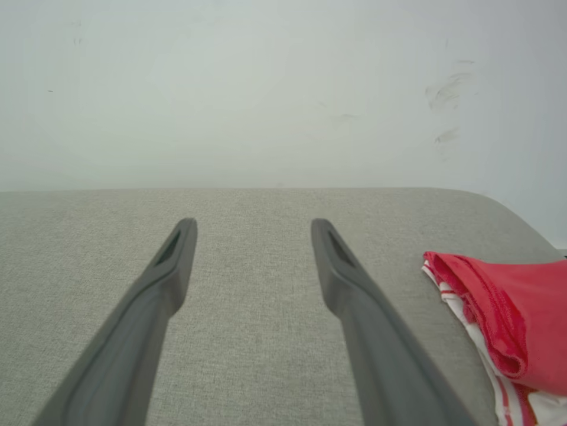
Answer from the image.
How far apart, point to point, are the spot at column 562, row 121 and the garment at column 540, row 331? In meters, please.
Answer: 0.625
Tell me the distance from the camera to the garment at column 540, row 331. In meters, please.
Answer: 0.209
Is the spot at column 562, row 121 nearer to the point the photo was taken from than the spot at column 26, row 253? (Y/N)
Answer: N
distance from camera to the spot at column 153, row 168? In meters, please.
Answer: 0.685
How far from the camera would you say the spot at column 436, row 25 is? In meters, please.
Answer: 0.535
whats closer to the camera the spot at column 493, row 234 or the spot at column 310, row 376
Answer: spot at column 310, row 376
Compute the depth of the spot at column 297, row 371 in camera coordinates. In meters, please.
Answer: 0.225
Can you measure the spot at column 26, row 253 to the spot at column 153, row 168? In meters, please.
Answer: 0.391
